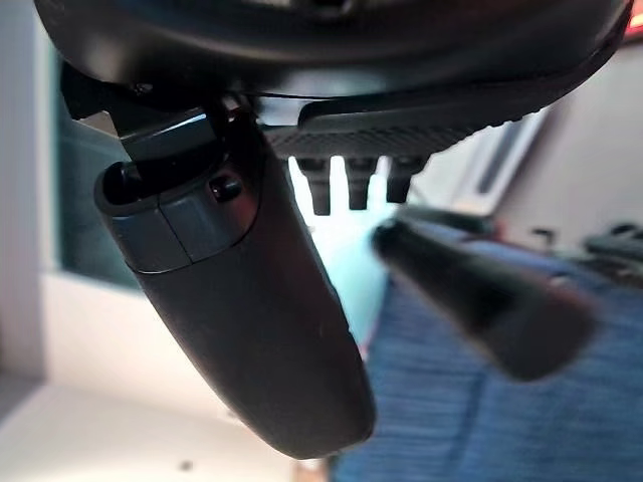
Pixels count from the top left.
Measure pixel (x=276, y=375) to pixel (x=261, y=119), straight line. (in cm) Return JSON. -> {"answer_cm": 5.7}
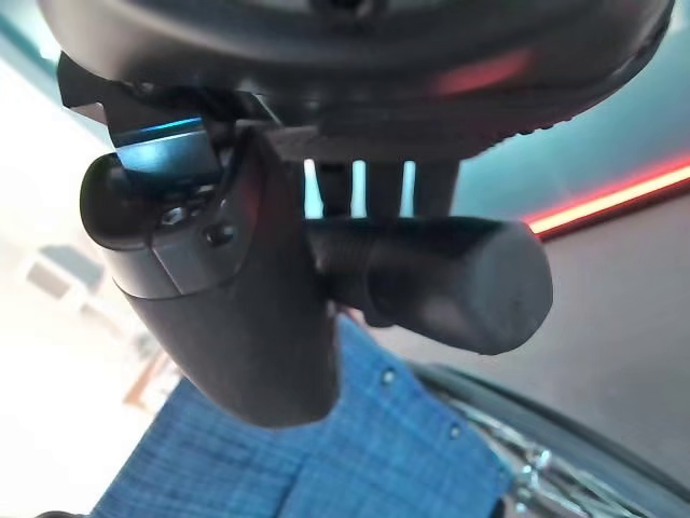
Measure pixel (x=122, y=281) to pixel (x=604, y=63), straight line. (in cm) Return JSON. -> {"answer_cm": 8.8}
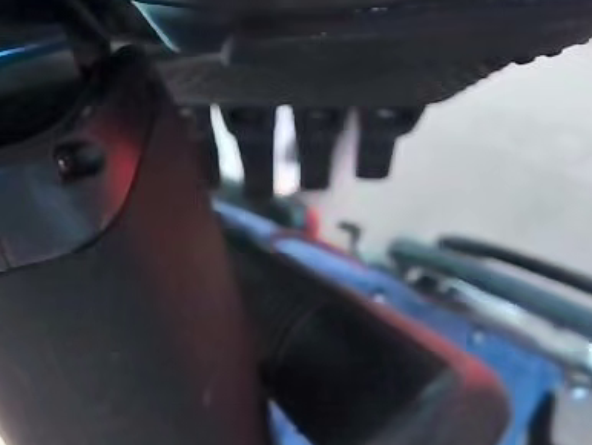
Measure pixel (x=362, y=172) to pixel (x=463, y=405), straight line. (in cm) Return JSON. -> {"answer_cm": 6.5}
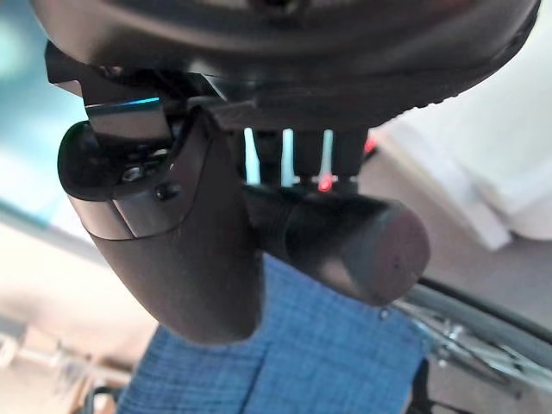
Measure pixel (x=317, y=398) to pixel (x=225, y=340), straight line. (in cm) Return JSON. -> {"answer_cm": 18.6}
